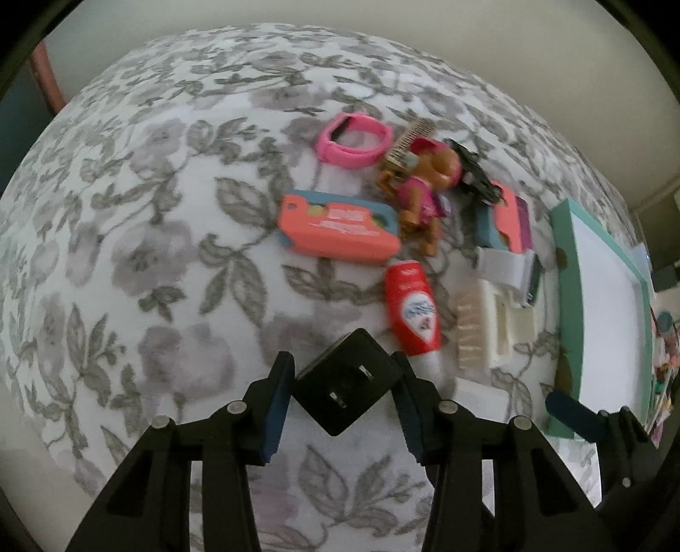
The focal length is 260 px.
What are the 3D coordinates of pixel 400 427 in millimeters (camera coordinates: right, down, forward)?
(36, 80, 137)

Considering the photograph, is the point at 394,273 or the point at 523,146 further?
the point at 523,146

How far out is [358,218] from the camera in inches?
5.77

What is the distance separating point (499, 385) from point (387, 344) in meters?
0.092

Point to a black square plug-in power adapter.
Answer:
[349, 388]

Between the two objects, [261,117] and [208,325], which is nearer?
[208,325]

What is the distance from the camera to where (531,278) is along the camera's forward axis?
0.123 m

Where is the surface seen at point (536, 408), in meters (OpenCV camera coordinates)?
(0.157, 0.093, 0.149)

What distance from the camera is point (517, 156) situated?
224mm

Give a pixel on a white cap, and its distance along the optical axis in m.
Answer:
(425,367), 0.138 m

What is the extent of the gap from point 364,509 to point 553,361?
188 mm

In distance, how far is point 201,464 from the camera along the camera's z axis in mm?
119

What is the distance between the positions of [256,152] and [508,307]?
0.212 meters

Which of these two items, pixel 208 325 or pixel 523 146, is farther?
pixel 523 146

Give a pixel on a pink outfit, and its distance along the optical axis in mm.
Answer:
[421, 190], 148 mm

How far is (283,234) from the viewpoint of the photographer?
0.141 meters

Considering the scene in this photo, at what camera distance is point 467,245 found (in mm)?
177

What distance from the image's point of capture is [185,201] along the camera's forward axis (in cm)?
15.8

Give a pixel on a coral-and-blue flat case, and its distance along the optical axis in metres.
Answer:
[336,229], 0.142 metres

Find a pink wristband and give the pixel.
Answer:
(352, 142)

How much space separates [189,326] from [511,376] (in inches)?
8.65

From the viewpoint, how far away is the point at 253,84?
0.672ft

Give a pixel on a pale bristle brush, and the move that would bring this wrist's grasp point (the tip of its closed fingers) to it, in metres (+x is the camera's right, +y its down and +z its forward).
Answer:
[469, 331], offset (0.079, -0.011, 0.012)
